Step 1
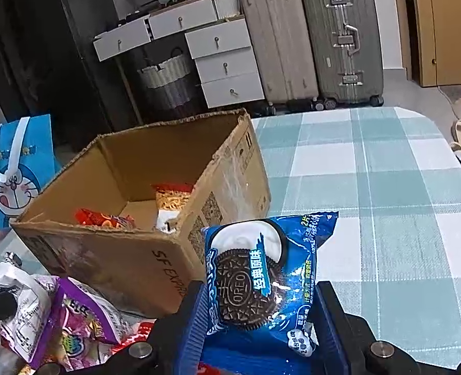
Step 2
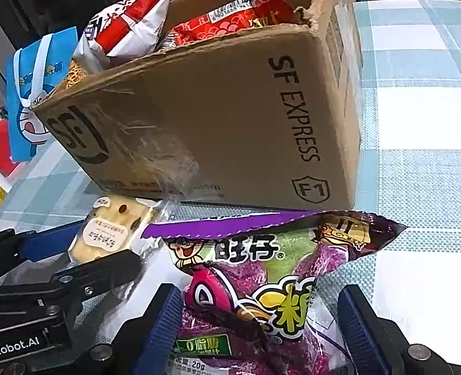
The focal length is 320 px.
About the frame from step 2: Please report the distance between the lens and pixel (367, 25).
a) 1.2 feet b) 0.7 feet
a
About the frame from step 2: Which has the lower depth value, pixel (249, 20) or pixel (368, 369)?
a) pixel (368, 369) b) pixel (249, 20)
a
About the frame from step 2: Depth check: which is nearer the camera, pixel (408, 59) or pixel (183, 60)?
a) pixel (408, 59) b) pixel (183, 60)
b
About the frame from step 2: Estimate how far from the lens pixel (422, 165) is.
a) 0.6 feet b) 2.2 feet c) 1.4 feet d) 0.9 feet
a
